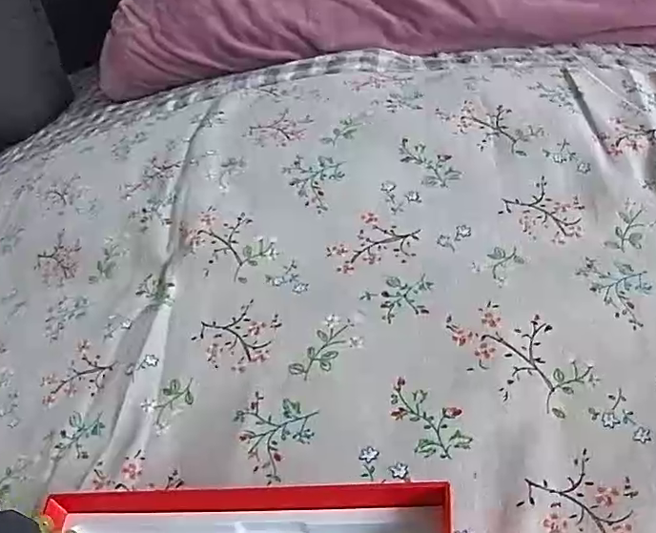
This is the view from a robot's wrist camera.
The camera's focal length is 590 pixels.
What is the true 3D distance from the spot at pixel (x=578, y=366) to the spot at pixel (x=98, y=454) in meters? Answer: 0.272 metres.
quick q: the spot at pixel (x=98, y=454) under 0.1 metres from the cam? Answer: No.
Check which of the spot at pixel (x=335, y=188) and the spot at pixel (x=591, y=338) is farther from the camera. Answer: The spot at pixel (x=335, y=188).
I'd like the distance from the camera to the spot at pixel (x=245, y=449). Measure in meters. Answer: 0.294 metres.
